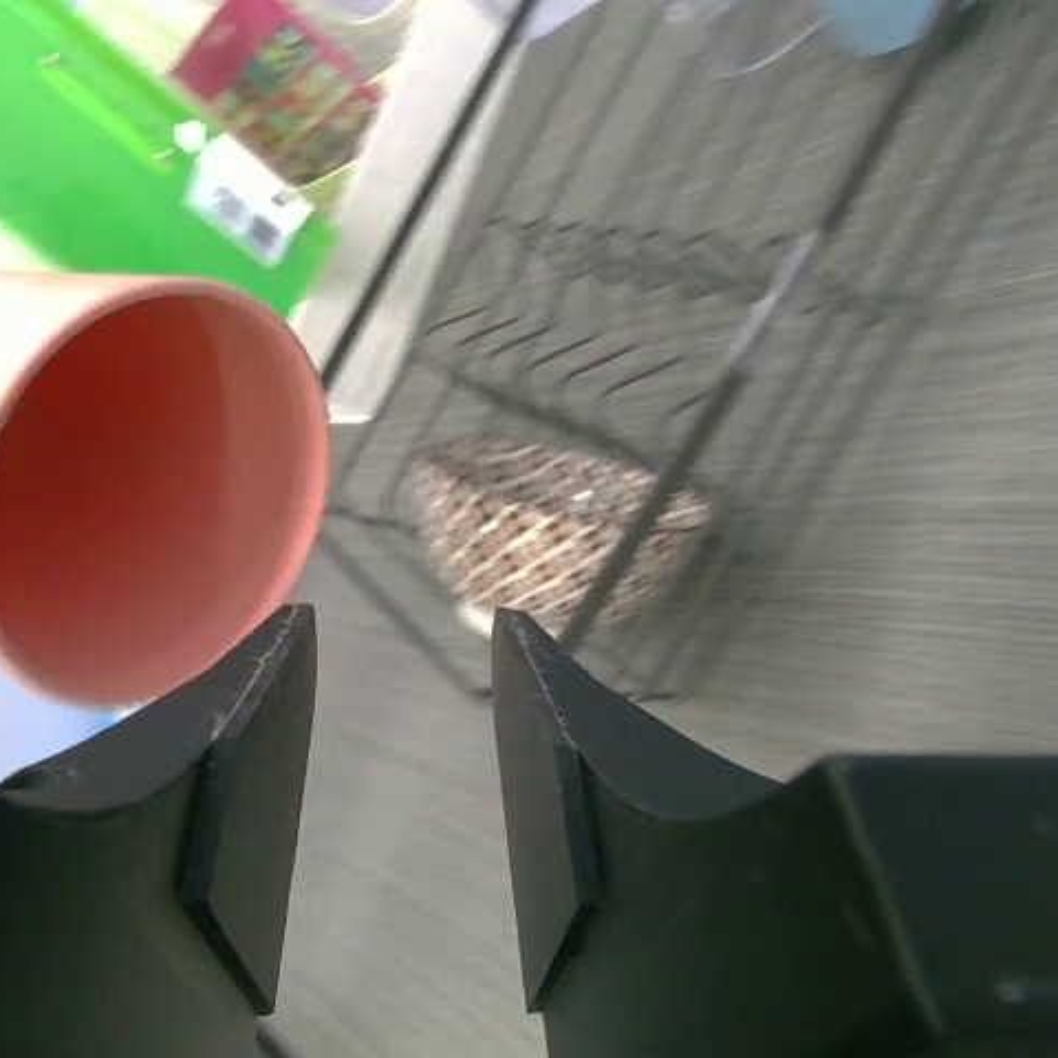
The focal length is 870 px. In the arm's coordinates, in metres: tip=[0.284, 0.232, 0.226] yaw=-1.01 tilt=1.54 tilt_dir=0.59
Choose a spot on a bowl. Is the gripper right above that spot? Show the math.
Bowl: pixel (523, 519)
Spot straight below the gripper: (936, 863)
Error right in the picture ~ -0.044 m
Error up in the picture ~ 0.095 m
Picture right, in the arm's axes = (cos(yaw), sin(yaw)) = (cos(-1.01), sin(-1.01)) = (0.532, -0.847)
Picture up, in the arm's axes = (-sin(yaw), cos(yaw)) = (0.847, 0.532)
Move = error right * picture right + error up * picture up = -0.044 * (0.532, -0.847) + 0.095 * (0.847, 0.532) = (0.057, 0.088) m
Target = tip + move = (0.284, 0.232) + (0.057, 0.088) = (0.341, 0.320) m
Length of the move = sqrt(0.057**2 + 0.088**2) = 0.105 m
Lined up (within 0.02 m)? 0.105 >= 0.02, so no
